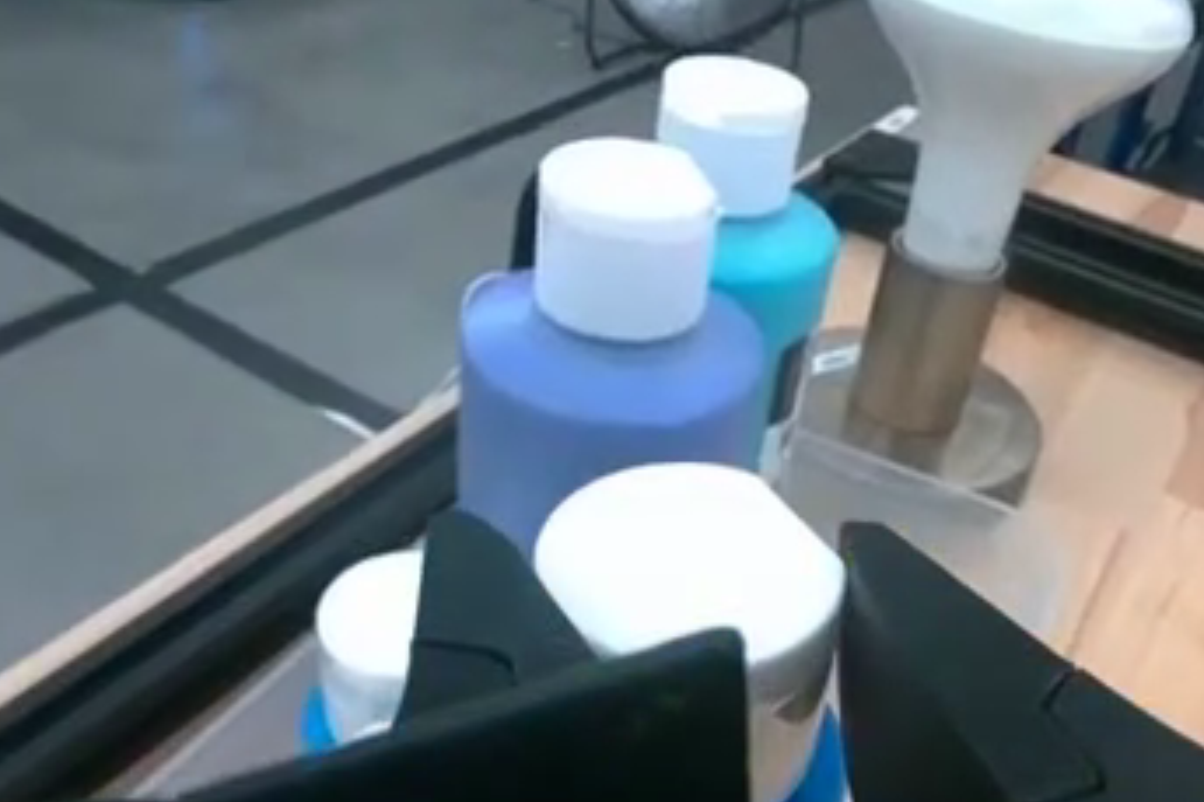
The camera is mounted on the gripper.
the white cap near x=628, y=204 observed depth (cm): 16.1
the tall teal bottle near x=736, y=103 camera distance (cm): 20.3
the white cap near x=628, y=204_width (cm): 2.5
